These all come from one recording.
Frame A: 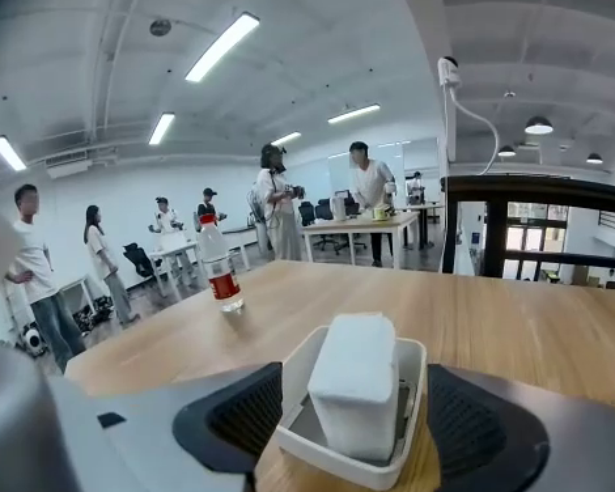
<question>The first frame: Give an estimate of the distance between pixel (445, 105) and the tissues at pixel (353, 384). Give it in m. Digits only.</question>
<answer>3.09</answer>
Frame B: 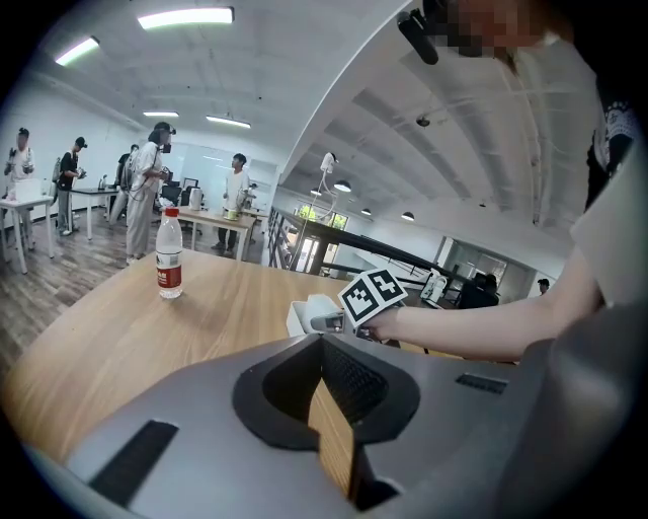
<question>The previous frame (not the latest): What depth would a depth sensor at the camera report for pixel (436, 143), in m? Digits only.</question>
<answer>3.83</answer>
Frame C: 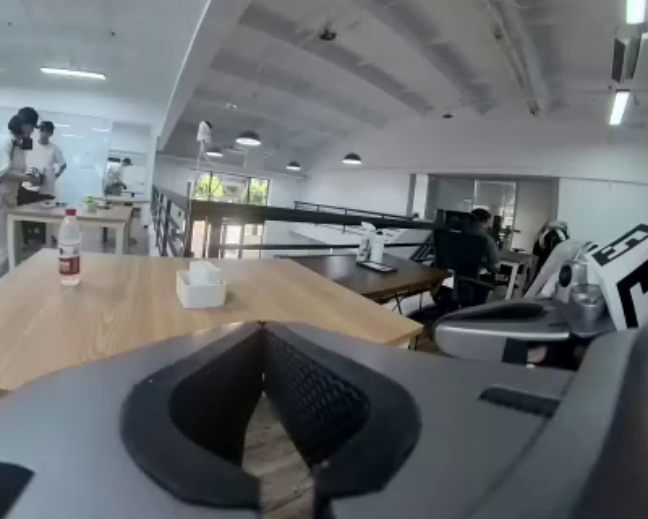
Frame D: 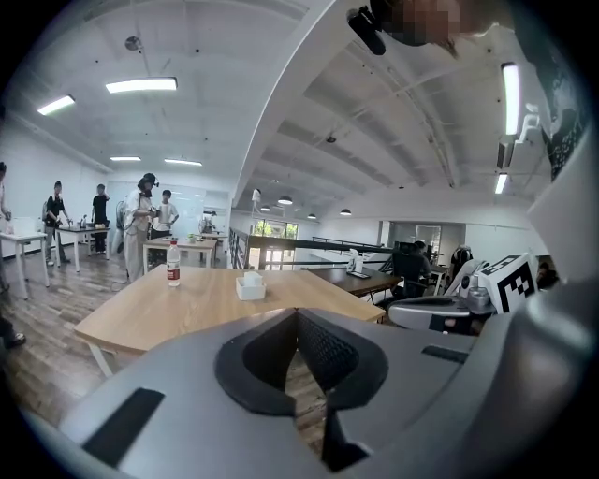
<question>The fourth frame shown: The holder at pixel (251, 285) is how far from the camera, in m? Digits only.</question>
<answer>0.61</answer>
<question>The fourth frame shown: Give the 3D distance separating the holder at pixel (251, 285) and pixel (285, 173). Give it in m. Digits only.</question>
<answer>5.19</answer>
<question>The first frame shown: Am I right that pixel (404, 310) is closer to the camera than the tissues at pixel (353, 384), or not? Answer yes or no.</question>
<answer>no</answer>
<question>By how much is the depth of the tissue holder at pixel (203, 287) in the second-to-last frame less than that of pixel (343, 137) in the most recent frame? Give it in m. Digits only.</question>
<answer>2.13</answer>
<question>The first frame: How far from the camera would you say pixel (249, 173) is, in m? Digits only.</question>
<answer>5.88</answer>
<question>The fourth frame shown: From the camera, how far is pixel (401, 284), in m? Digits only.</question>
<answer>1.80</answer>
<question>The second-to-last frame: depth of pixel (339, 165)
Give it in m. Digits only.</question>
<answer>6.38</answer>
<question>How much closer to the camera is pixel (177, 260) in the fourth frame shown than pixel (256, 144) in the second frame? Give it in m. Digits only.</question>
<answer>3.22</answer>
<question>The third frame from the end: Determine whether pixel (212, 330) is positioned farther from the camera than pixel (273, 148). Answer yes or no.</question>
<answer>no</answer>
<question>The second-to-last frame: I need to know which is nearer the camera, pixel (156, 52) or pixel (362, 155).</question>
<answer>pixel (156, 52)</answer>
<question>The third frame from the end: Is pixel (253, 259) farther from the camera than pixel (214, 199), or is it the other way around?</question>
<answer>pixel (214, 199)</answer>
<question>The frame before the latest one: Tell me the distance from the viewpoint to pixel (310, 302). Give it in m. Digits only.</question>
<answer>0.83</answer>
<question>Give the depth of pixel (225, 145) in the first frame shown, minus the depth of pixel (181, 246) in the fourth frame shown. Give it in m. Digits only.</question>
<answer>3.84</answer>
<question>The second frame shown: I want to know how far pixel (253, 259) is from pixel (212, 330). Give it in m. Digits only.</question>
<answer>2.55</answer>
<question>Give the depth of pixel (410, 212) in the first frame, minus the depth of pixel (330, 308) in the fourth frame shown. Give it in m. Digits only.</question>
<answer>1.42</answer>
